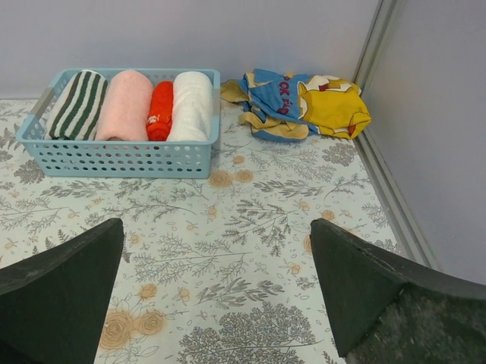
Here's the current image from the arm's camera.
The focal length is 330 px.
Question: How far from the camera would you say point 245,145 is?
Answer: approximately 23.3 inches

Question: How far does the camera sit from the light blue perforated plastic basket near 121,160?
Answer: approximately 19.1 inches

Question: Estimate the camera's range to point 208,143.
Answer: approximately 18.3 inches

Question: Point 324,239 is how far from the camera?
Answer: approximately 5.2 inches

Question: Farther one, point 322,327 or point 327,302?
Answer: point 322,327

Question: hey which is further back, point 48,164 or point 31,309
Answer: point 48,164

